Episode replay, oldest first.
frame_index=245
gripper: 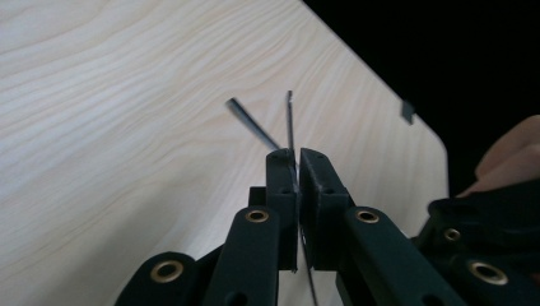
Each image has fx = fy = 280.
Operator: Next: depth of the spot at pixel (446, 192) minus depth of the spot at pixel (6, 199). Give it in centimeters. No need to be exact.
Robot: 22
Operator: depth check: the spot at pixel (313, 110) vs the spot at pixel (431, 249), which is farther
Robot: spot at pixel (313, 110)
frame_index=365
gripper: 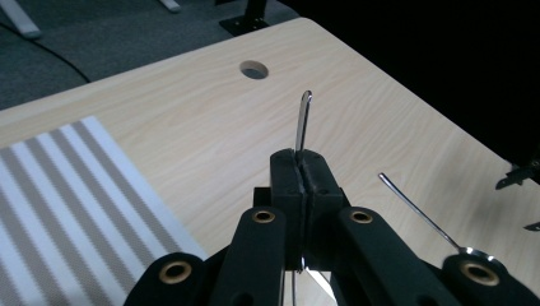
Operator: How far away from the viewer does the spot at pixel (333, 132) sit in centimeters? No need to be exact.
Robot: 42
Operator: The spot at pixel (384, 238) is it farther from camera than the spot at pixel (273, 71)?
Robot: Nope
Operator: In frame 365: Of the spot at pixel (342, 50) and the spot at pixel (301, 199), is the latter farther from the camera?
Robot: Nope
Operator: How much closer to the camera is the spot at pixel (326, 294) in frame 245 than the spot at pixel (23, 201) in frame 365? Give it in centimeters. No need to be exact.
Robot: 8
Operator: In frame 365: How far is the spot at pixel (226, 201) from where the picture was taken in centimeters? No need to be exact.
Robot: 31
